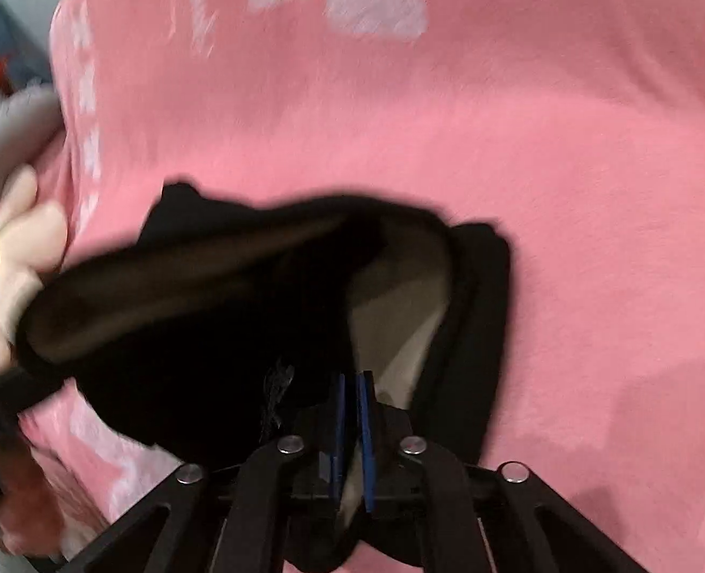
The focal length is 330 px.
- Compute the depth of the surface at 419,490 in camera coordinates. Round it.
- 6 centimeters
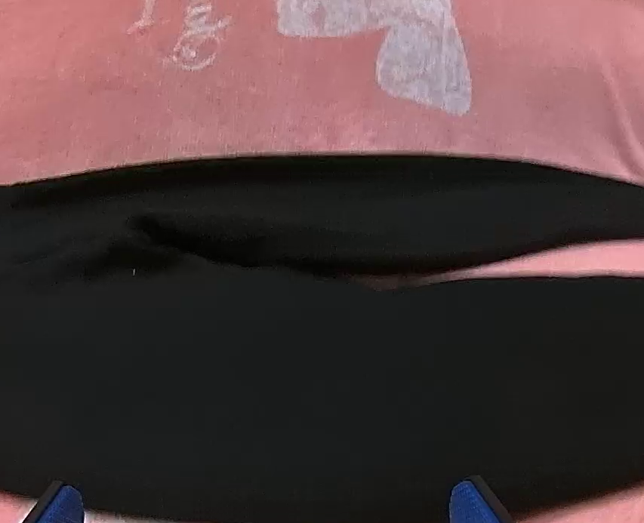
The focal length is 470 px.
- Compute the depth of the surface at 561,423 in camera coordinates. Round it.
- 20 centimeters
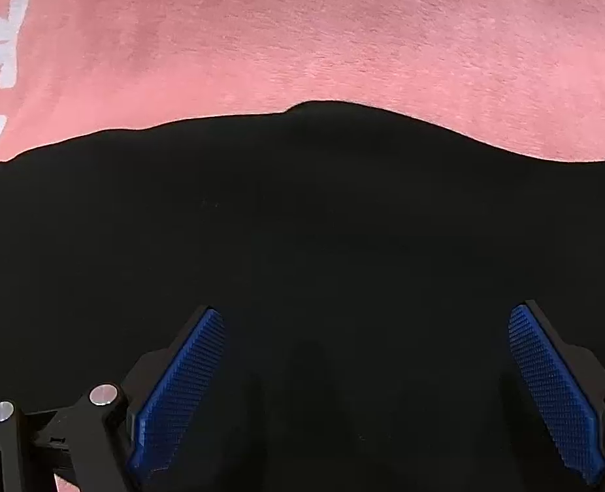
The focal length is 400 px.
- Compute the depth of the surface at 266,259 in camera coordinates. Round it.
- 18 centimeters
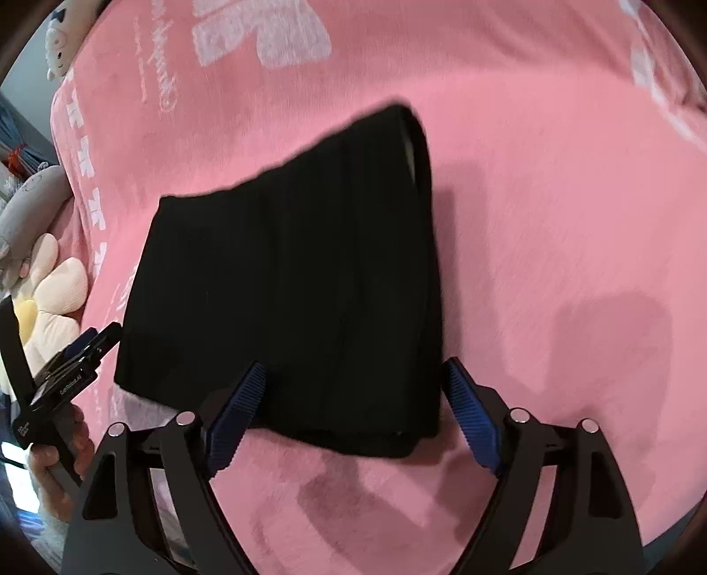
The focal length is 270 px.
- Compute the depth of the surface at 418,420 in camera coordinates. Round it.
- 10 centimeters
